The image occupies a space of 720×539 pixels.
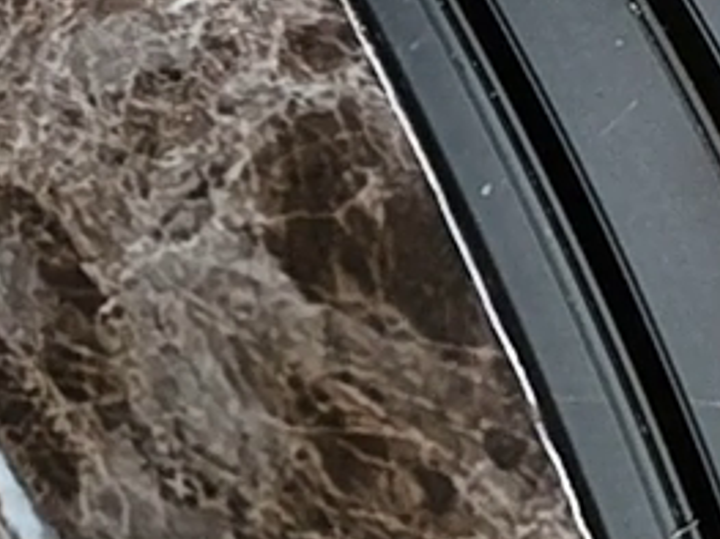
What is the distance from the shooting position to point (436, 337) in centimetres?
13.2

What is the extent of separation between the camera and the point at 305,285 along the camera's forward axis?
0.442 ft

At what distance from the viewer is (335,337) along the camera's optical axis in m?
0.133

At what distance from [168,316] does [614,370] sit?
65 mm

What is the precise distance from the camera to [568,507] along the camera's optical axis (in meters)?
0.127

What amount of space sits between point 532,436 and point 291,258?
4.3cm

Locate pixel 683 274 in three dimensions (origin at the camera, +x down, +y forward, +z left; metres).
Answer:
(0.000, 0.131, -0.047)

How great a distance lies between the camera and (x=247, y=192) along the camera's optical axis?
0.452ft

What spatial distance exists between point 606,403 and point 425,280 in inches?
1.23

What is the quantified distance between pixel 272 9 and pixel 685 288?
0.075 m

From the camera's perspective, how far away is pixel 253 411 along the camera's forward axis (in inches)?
5.19

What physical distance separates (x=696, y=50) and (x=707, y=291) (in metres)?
0.038

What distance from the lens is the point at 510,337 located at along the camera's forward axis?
0.432ft

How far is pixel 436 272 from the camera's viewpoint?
0.440 ft

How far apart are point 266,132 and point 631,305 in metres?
0.059

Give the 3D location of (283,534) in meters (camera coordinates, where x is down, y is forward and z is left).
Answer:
(0.037, 0.128, 0.010)

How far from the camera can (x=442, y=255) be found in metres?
0.134

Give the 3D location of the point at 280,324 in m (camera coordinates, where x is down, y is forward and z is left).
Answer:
(0.008, 0.134, 0.011)
